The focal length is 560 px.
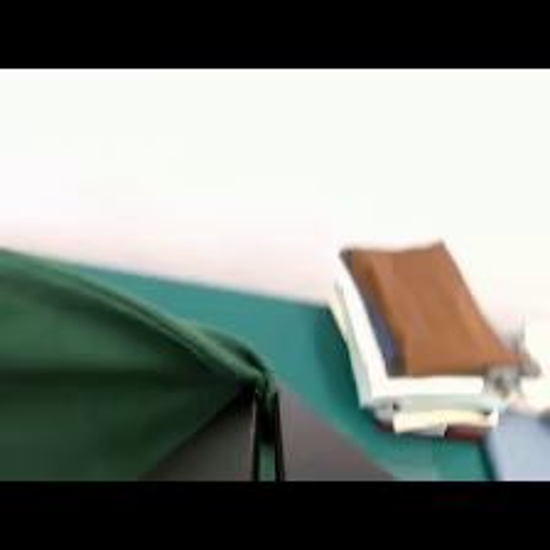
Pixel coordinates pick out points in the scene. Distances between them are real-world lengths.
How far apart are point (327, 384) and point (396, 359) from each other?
0.052 meters

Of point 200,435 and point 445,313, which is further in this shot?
point 445,313

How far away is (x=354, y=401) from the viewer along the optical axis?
1.066ft

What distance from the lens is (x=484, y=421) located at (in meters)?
0.308

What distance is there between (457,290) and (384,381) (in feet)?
0.219

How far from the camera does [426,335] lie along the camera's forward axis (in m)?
0.292

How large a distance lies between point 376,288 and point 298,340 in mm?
64

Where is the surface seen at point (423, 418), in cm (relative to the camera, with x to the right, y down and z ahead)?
(10.0, 6.1, 30.4)

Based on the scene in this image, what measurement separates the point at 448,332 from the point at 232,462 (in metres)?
0.213

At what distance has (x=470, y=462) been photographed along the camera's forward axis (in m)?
0.310

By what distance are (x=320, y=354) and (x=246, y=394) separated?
0.204 m

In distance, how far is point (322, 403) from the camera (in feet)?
1.049

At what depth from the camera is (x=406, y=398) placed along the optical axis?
0.961ft

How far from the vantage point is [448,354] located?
286mm

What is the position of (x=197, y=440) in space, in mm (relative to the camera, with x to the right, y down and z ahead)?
(-9, 29, 120)

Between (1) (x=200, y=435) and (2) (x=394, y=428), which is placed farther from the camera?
(2) (x=394, y=428)

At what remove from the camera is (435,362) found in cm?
28.4

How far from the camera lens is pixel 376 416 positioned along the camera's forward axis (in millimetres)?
311

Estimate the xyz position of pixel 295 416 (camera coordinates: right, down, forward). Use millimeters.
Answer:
(14, 27, 138)

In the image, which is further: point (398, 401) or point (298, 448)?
point (398, 401)

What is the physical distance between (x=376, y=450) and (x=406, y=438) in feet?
0.069
